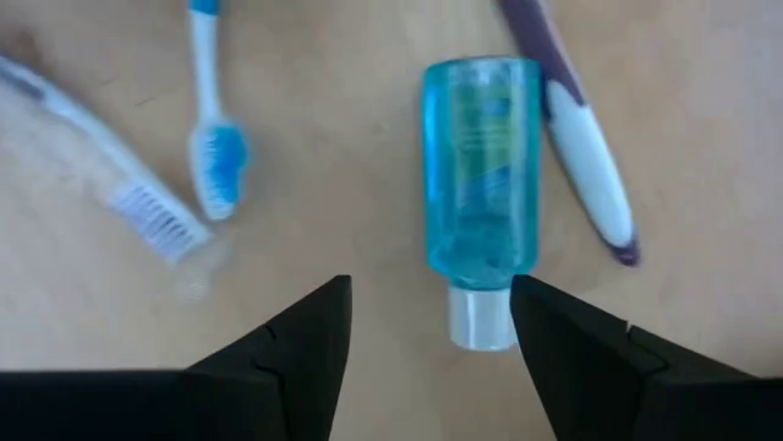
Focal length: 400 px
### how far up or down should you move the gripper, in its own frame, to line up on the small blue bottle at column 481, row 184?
up 25 mm

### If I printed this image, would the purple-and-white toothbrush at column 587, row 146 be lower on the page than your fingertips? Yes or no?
no

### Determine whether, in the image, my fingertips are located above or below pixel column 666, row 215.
below

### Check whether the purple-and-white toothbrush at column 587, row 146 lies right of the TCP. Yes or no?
yes

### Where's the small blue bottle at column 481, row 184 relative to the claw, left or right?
right

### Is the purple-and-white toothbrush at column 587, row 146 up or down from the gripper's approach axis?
up

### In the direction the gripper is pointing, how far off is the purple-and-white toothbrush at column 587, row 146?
approx. 33 mm

